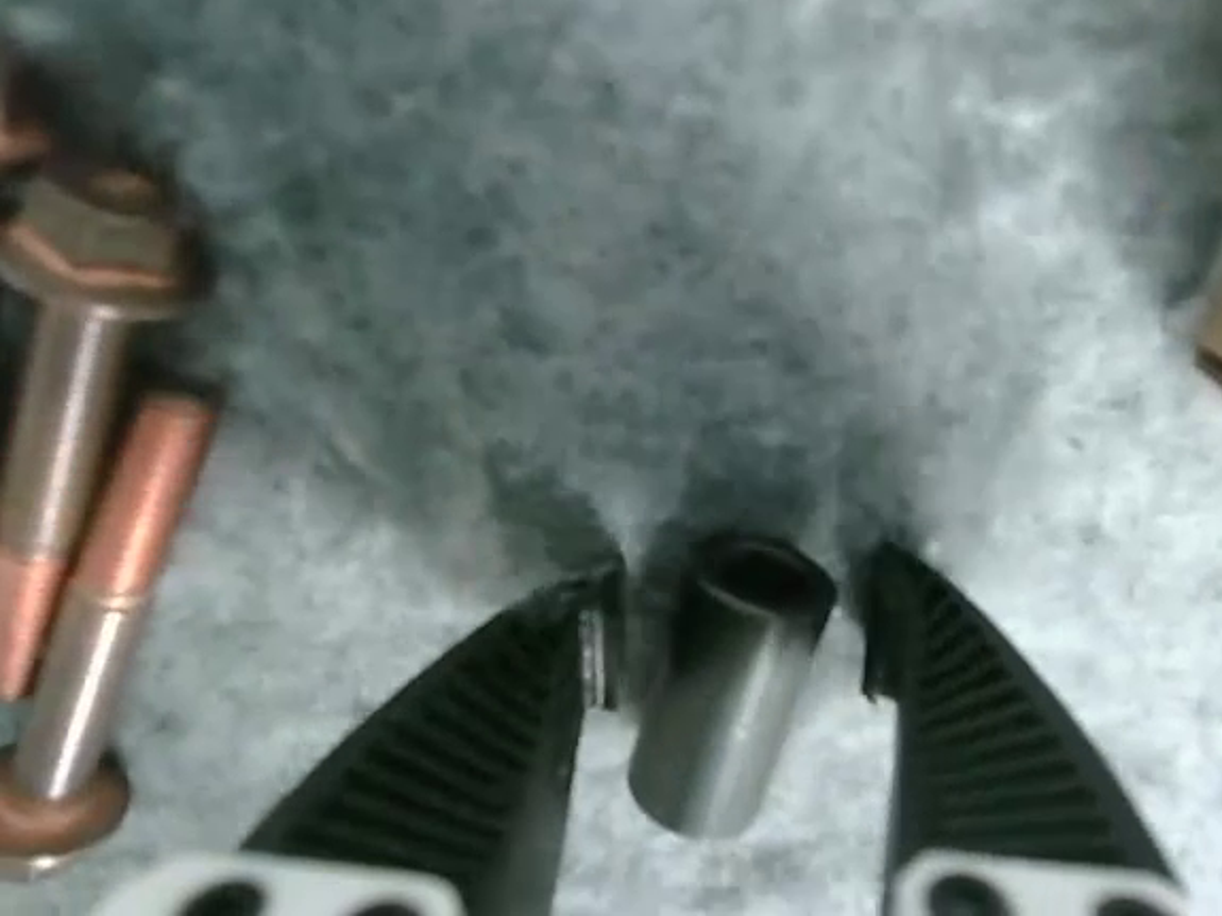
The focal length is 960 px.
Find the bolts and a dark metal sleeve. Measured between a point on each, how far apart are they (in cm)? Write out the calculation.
Bolts: pixel (132, 528), depth ≈ 10.6 cm
Dark metal sleeve: pixel (736, 685), depth ≈ 10.3 cm
Gap across the image ≈ 6.9 cm
Depth gap = 10.6 − 10.3 = 0.3 cm
Distance = √(gap across the image² + depth gap²) = √(6.9² + 0.3²) = 6.9 cm
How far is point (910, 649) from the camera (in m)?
0.100
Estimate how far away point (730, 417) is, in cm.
10.4
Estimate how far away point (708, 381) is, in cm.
10.2
